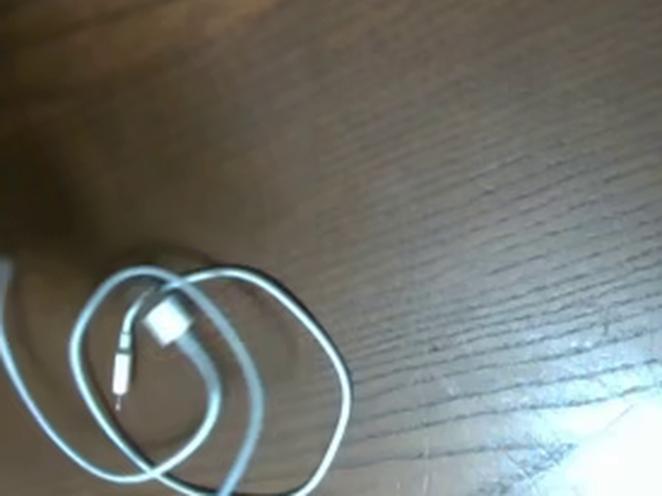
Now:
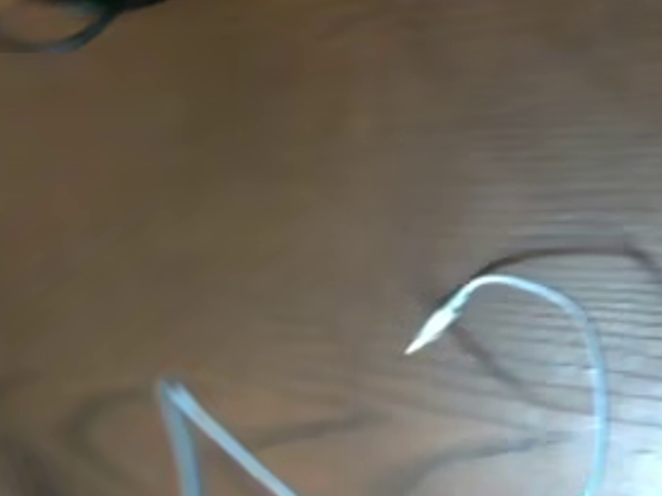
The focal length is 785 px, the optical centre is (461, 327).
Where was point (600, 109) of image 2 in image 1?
[218, 206]
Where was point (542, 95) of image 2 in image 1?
[167, 209]
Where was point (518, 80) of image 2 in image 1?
[143, 203]
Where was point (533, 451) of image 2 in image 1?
out of view
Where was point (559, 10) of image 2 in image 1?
[149, 134]
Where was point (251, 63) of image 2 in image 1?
out of view
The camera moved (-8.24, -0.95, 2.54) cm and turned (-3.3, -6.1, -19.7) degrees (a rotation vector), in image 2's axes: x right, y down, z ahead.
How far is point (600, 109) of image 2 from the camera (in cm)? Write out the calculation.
Same point in image 1: (218, 206)
Lens distortion: small
With the camera's turn undone = (218, 206) rotated by (3.3, 6.1, 19.7) degrees = (364, 103)
Parallax in x = 364 - 600 = -236 px
Pixels from centre = 364 - 461 = -97 px
Depth = (focal length * move right - pixels from centre * move ahead) / parallax = (785 * (-8.24) - (-97) * 2.54) / (-236) = (-6468.4 - (-246.38)) / (-236) = -6222.02 / (-236) = 26.4 cm
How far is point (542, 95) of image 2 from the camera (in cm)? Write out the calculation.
Same point in image 1: (167, 209)
Lens distortion: small
With the camera's turn undone = (167, 209) rotated by (3.3, 6.1, 19.7) degrees = (317, 90)
Parallax in x = 317 - 542 = -225 px
Pixels from centre = 317 - 461 = -144 px
Depth = (focal length * move right - pixels from centre * move ahead) / parallax = (785 * (-8.24) - (-144) * 2.54) / (-225) = (-6468.4 - (-365.76)) / (-225) = -6102.64 / (-225) = 27.1 cm
